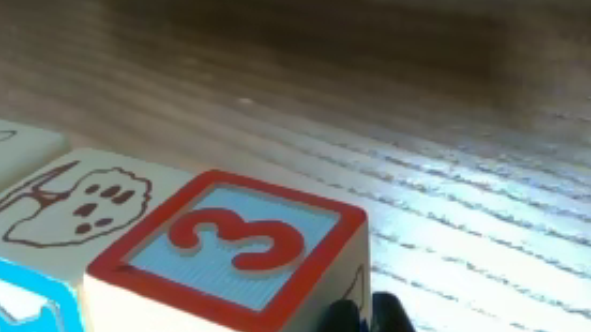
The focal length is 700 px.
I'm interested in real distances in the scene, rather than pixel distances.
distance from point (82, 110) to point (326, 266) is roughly 14 cm
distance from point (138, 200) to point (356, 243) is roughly 4 cm
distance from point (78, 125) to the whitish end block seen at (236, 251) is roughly 13 cm
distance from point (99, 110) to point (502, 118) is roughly 12 cm
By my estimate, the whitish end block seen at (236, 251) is 10 cm from the camera.
